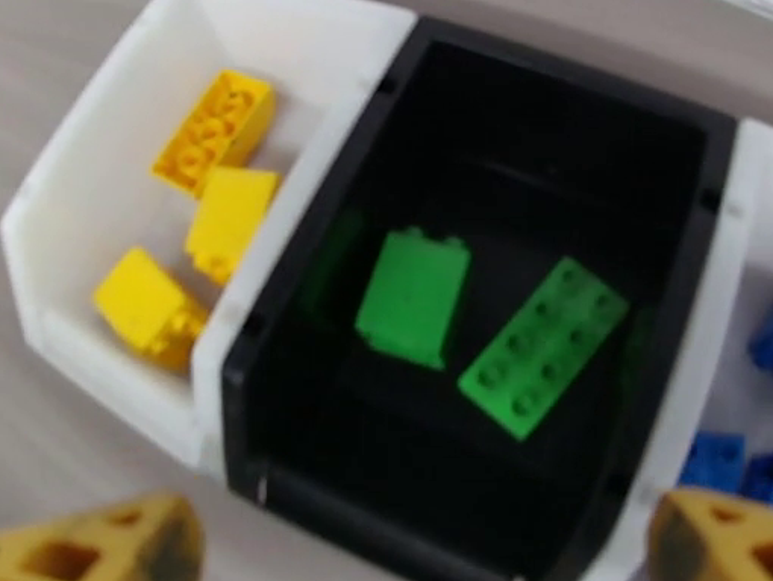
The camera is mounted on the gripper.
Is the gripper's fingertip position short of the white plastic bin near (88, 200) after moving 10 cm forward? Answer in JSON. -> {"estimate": true}
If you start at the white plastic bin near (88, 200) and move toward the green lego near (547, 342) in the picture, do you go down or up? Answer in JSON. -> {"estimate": "down"}
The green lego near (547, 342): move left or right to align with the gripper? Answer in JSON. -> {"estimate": "left"}
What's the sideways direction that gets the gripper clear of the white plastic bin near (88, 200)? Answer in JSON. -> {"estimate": "right"}
